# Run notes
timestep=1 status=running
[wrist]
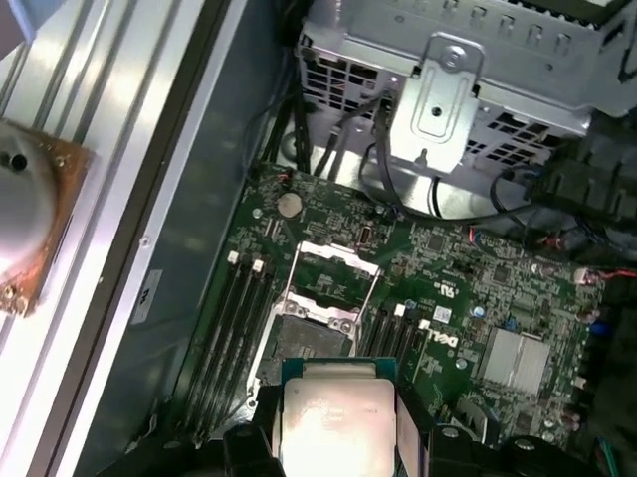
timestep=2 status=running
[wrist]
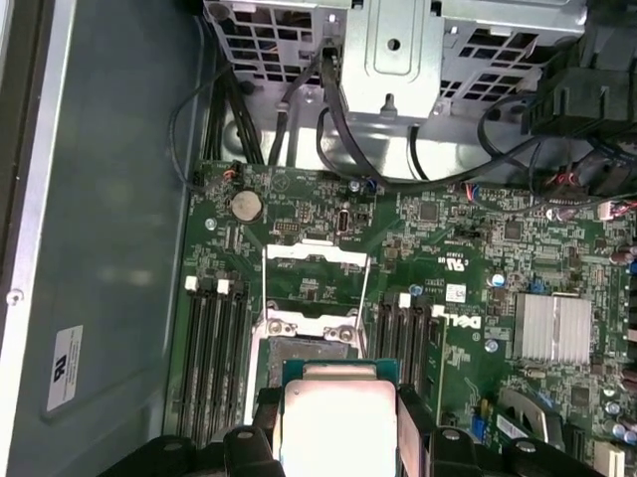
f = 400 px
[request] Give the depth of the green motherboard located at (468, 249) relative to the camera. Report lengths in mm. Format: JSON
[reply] {"estimate_mm": 266}
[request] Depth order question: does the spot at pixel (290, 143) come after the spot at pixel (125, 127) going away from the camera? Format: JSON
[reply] {"estimate": true}
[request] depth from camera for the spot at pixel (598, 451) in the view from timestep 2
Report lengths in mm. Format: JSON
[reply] {"estimate_mm": 253}
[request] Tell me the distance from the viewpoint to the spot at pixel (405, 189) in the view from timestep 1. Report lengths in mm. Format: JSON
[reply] {"estimate_mm": 341}
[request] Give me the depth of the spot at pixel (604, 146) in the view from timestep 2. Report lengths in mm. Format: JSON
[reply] {"estimate_mm": 214}
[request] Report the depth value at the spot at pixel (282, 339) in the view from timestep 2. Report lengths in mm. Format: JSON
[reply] {"estimate_mm": 258}
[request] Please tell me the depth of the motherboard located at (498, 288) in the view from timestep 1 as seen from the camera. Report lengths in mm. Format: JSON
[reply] {"estimate_mm": 319}
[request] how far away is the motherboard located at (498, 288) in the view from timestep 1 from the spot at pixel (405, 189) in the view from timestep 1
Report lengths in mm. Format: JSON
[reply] {"estimate_mm": 111}
